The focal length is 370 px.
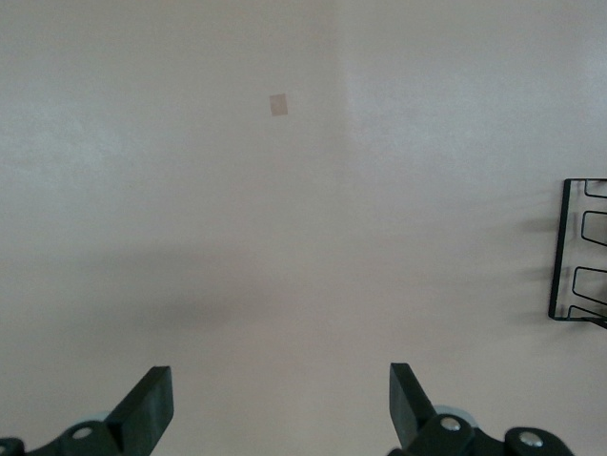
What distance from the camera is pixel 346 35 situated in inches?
20.88

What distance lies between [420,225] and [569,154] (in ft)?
0.824

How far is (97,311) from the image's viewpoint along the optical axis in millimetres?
578

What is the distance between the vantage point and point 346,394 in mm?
604

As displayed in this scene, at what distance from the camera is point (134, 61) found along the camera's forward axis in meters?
0.530

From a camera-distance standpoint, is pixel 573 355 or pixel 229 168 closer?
pixel 229 168

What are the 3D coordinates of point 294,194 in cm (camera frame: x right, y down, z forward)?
(-1.3, -5.1, 56.0)

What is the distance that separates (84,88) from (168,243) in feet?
0.831

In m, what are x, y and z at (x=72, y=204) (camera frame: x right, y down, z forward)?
(-0.348, -0.035, 0.555)

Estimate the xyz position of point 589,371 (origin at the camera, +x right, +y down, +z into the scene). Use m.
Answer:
(0.477, 0.240, 0.606)

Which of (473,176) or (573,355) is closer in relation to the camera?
(473,176)

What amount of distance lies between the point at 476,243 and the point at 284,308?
1.047 feet

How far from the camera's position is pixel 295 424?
2.001 feet

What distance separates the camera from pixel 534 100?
1.796 ft

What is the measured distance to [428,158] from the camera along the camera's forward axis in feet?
1.826

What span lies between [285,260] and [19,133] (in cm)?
43.3

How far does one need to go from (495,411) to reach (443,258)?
28.6 cm

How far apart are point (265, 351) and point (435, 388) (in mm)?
290

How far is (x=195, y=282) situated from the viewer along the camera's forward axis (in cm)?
57.5

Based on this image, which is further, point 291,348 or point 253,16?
point 291,348

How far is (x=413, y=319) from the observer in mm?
589
